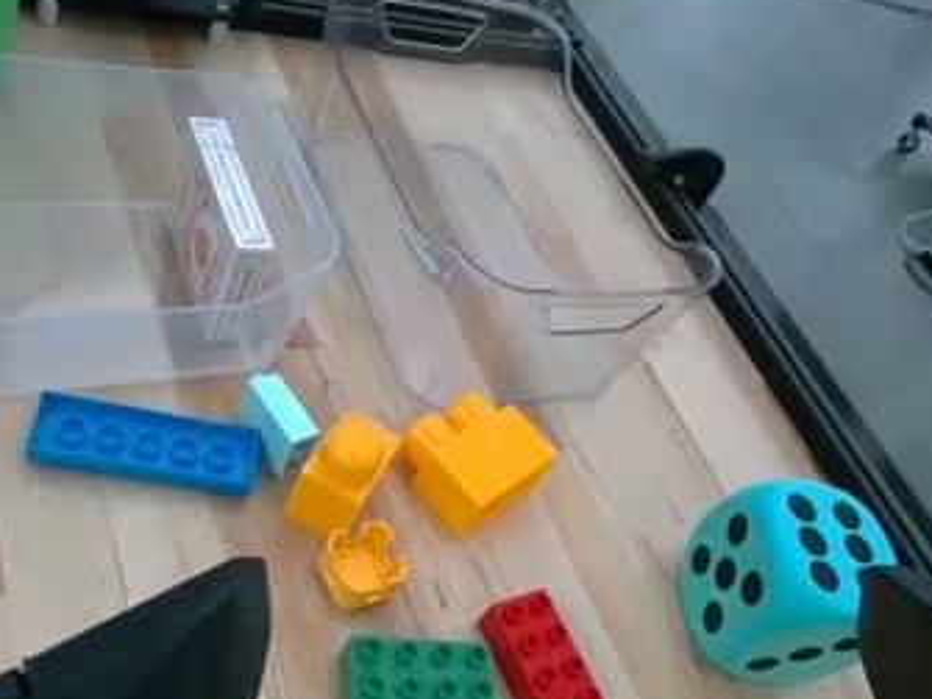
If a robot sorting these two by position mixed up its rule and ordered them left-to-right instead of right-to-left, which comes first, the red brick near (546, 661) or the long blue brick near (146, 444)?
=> The long blue brick.
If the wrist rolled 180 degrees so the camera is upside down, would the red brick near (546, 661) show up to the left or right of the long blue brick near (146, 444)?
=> Left.
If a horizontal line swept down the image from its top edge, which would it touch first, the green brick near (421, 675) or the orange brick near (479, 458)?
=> The orange brick.
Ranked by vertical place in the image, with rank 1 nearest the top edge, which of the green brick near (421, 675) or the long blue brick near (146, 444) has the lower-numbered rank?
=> The long blue brick.
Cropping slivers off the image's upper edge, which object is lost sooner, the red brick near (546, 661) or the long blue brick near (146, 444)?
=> The long blue brick.
